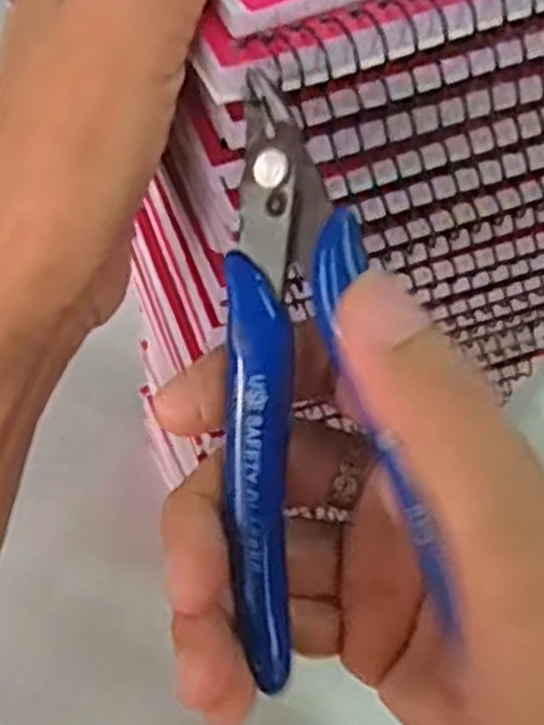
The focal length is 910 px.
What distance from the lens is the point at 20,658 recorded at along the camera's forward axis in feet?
1.262

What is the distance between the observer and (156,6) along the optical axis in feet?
0.601

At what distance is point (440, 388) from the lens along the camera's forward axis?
167 millimetres

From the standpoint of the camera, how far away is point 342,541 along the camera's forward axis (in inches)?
8.29

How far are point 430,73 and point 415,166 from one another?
2.5 centimetres

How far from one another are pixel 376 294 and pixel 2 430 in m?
0.100

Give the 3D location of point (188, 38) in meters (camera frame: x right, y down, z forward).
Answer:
(-0.017, -0.063, 0.191)

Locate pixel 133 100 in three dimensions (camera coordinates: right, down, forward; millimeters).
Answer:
(-28, -50, 187)

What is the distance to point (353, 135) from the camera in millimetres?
218

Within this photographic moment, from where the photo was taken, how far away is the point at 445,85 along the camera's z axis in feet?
0.707

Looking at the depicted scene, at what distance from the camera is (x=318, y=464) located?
8.28 inches

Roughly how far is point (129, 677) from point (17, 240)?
256mm

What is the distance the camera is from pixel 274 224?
7.68 inches

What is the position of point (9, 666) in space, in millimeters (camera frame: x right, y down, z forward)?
(-117, 135, 383)

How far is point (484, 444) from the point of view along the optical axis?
16.4cm
